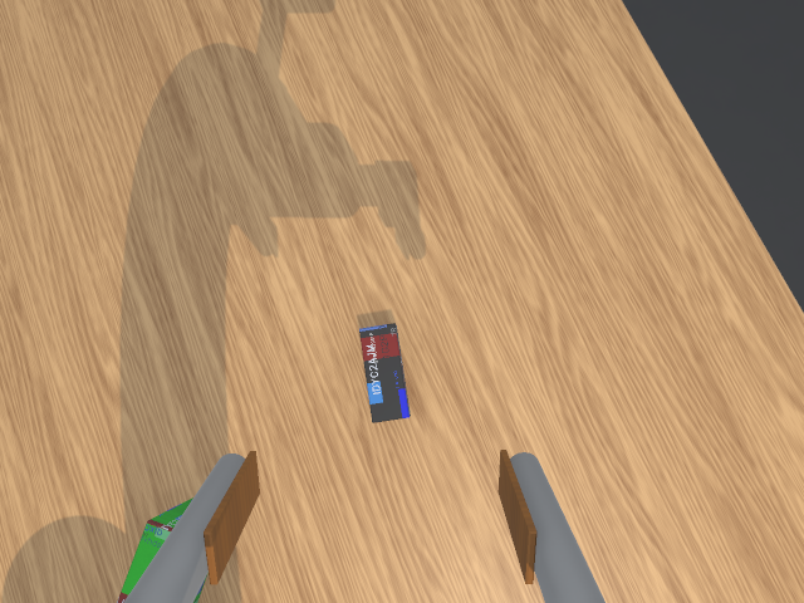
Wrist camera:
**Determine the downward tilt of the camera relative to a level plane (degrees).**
Around 80°

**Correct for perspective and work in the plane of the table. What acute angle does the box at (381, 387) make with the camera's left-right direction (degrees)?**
Around 81°

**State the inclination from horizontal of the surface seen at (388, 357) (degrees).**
Around 0°

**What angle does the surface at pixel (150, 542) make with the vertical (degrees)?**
Around 90°

